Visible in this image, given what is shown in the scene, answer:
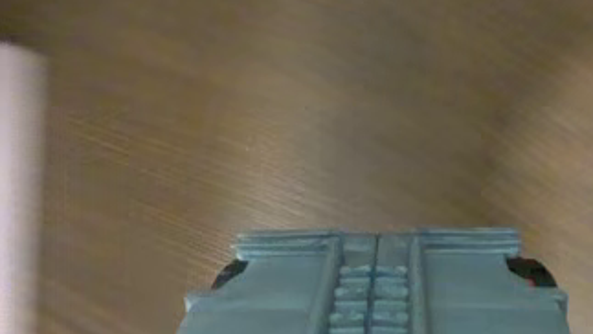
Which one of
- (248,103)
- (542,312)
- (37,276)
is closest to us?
(542,312)

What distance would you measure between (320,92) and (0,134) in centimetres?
14.3

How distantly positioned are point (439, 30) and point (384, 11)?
1.7 centimetres

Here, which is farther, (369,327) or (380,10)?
(380,10)

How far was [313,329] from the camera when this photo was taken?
8.1 cm

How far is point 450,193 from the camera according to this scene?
0.543 feet

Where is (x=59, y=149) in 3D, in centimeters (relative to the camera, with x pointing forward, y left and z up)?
(24.1, 9.1, 0.6)

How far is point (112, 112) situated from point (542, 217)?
154mm

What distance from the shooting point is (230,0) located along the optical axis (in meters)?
0.197

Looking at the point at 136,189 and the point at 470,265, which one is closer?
the point at 470,265

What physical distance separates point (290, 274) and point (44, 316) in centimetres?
19.5

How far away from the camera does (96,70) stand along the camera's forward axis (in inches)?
8.98

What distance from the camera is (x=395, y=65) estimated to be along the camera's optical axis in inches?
6.72

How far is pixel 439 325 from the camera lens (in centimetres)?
8.0

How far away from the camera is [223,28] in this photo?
19.9 cm

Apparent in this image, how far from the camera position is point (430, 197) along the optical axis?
0.169 m

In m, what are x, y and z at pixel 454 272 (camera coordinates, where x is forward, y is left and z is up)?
(0.092, -0.025, -0.017)

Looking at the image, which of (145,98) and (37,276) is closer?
(145,98)

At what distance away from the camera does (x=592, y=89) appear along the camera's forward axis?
145mm

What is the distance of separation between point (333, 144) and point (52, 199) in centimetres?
12.7

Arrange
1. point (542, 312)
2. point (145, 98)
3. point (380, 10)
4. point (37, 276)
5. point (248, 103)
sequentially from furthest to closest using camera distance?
point (37, 276)
point (145, 98)
point (248, 103)
point (380, 10)
point (542, 312)

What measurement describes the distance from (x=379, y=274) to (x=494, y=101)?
8.3cm

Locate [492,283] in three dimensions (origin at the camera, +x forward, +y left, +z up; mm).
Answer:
(88, -30, -18)
